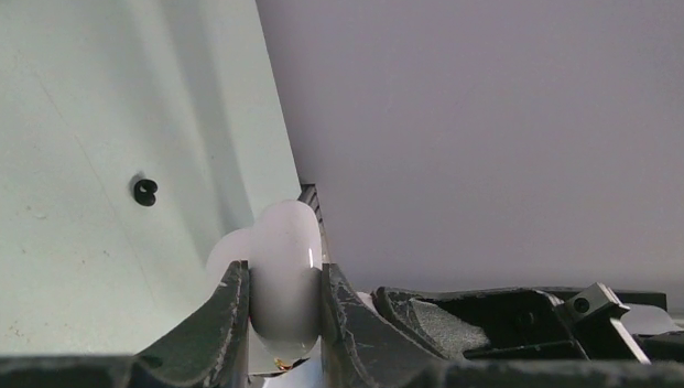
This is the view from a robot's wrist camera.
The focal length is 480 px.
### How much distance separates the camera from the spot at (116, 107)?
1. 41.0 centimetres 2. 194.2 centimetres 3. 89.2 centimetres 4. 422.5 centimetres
1

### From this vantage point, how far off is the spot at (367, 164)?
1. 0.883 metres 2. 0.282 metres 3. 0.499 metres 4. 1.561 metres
1

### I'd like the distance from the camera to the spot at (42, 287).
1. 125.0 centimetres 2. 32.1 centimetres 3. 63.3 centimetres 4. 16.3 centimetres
2

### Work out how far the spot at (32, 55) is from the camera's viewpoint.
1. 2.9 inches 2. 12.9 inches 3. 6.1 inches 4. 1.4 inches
2

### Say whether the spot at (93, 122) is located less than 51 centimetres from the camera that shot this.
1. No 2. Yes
2

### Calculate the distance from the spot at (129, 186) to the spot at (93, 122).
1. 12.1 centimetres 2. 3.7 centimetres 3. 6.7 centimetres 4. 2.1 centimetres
3

